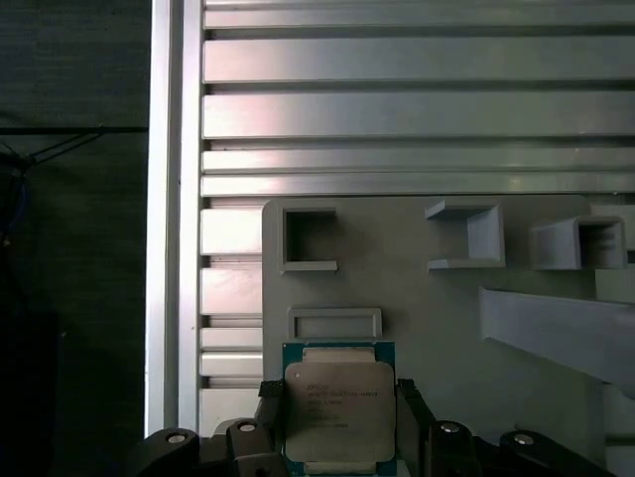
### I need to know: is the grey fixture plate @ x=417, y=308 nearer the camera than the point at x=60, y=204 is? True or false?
true

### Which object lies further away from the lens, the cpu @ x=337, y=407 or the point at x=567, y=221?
the point at x=567, y=221

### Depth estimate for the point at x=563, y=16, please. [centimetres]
27.4 cm

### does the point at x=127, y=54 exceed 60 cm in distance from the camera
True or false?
true

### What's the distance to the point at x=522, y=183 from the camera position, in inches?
10.5 in

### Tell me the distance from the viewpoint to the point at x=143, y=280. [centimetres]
110.3 cm

